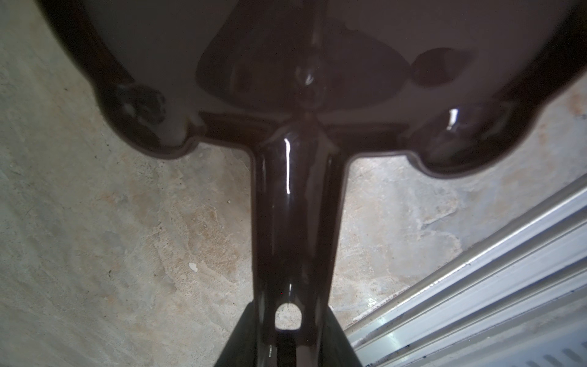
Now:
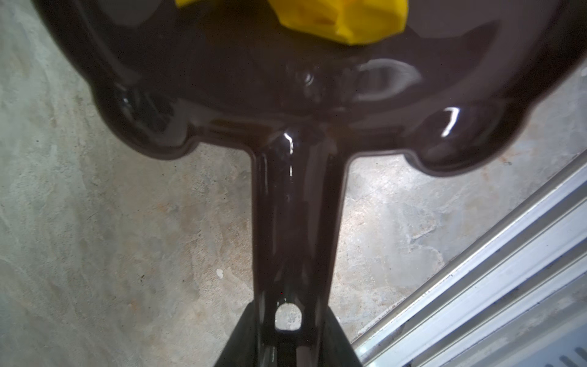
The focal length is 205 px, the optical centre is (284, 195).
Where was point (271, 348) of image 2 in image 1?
on the gripper
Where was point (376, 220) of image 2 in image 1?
[378, 203]
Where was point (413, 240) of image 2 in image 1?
[424, 226]
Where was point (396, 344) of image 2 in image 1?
[395, 330]
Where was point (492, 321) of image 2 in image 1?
[509, 309]
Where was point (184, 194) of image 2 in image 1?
[129, 180]
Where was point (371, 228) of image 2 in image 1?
[371, 213]
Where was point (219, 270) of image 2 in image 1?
[192, 263]
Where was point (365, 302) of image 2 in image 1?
[361, 291]
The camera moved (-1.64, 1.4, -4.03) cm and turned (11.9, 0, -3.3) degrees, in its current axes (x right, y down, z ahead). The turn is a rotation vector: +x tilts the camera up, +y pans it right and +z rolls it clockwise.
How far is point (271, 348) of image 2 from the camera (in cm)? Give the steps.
In image 1: it moves with the camera, so can't triangulate
Depth by eye ≈ 6.4 cm
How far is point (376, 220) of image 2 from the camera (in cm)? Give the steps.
In image 1: (378, 203)
Lens distortion: small
Corrected for the turn = (378, 203) rotated by (-11.9, 0, 3.3) degrees = (379, 252)
Shift in y = 252 − 220 = 32 px
Pixels from centre = 252 − 195 = 57 px
Depth = (focal length × move down − pixels from centre × move ahead) ÷ shift = (205 × 1.4 − 57 × (-4.03)) ÷ 32 = (287 − (-229.71)) ÷ 32 = 516.71 ÷ 32 = 16.1 cm
